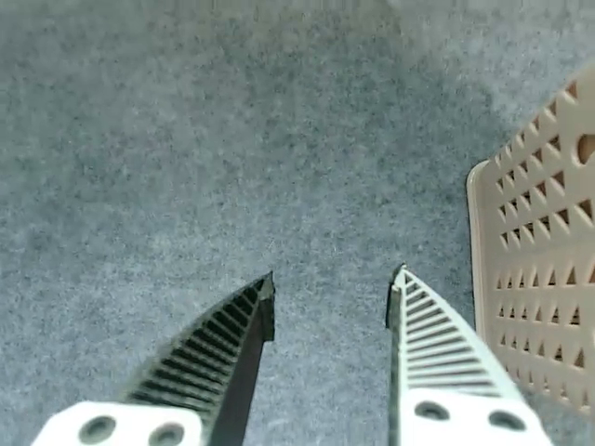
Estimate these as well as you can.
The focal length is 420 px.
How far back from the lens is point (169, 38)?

325 millimetres

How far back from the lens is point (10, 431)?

283 millimetres

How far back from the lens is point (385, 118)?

297 millimetres

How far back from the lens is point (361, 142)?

295 millimetres

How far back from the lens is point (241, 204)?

295 millimetres

